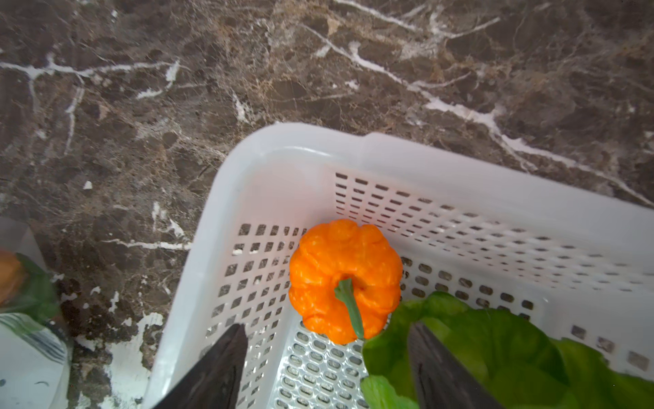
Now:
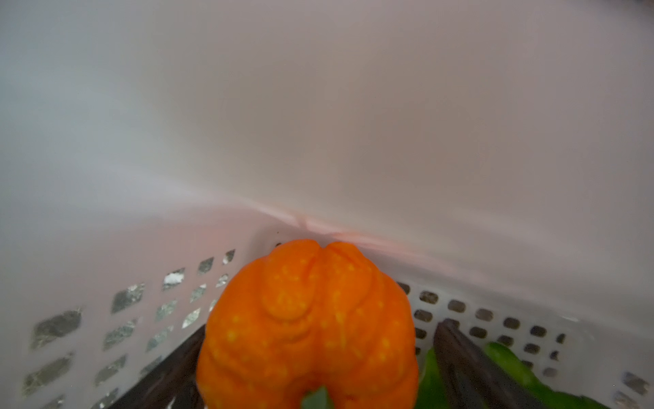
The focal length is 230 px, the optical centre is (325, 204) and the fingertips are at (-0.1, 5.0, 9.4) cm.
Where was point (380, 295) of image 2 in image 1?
[384, 244]
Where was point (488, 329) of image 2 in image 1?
[469, 293]
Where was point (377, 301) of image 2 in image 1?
[382, 246]
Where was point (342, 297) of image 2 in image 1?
[366, 237]
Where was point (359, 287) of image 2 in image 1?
[375, 237]
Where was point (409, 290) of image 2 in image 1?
[412, 263]
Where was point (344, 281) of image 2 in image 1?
[368, 233]
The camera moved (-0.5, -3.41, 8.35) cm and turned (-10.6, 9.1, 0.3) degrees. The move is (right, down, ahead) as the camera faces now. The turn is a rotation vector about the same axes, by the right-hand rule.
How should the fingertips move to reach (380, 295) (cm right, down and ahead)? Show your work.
In image 1: (384, 244)
Lens distortion: small
Corrected for the turn = (384, 244) rotated by (10.6, -9.1, -0.3) degrees = (346, 200)
Parallax in y = 200 - 295 = -95 px
Pixels from centre = 200 - 204 = -4 px
Depth = (focal length · move down - pixels from centre · move ahead) / parallax = (230 · (-3.41) - (-4) · 8.35) / (-95) = (-784.3 - (-33.4)) / (-95) = -750.9 / (-95) = 7.9 cm
Right of the camera ≈ 1.9 cm
Down from the camera ≈ 2.9 cm
From the fingertips = (right, down, depth) - fingertips = (1.9, 2.9, 7.9) - (-0.1, 5.0, 9.4) = (2.0, -2.1, -1.5) cm
Between the fingers? no
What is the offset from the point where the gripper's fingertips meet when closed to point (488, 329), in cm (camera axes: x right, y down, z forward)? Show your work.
In image 1: (469, 293)
Lens distortion: small
Corrected for the turn = (469, 293) rotated by (10.6, -9.1, -0.3) degrees = (417, 241)
Parallax in y = 241 - 329 = -88 px
Pixels from centre = 241 - 204 = 37 px
Depth = (focal length · move down - pixels from centre · move ahead) / parallax = (230 · (-3.41) - 37 · 8.35) / (-88) = (-784.3 - 308.95) / (-88) = -1093.25 / (-88) = 12.4 cm
Right of the camera ≈ 8.8 cm
Down from the camera ≈ 6.3 cm
From the fingertips = (right, down, depth) - fingertips = (8.8, 6.3, 12.4) - (-0.1, 5.0, 9.4) = (8.9, 1.3, 3.0) cm
Between the fingers? no
